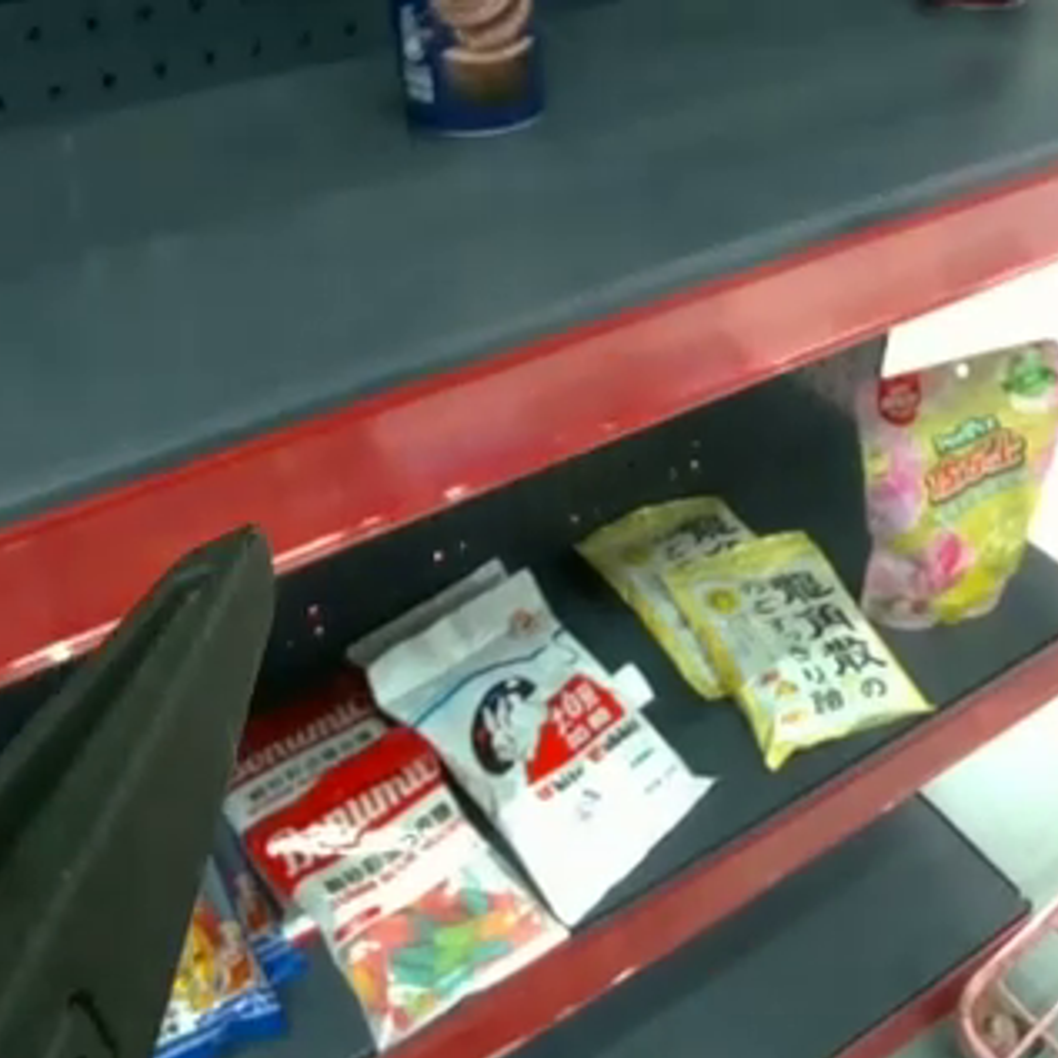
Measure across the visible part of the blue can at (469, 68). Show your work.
Physical size: about 6.1 cm
Opposite edges: (402, 68), (539, 68)
Apparent size = 539 - 402 = 137 px
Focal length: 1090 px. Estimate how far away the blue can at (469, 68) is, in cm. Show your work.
Distance = focal length * physical size / apparent size = 1090 * 6.1 / 137 = 48.5 cm
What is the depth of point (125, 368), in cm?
35.3
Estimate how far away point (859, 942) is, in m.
1.064
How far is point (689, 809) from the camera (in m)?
0.713
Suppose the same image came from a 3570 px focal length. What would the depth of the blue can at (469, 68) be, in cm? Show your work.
Distance = focal length * physical size / apparent size = 3570 * 6.1 / 137 = 159.0 cm
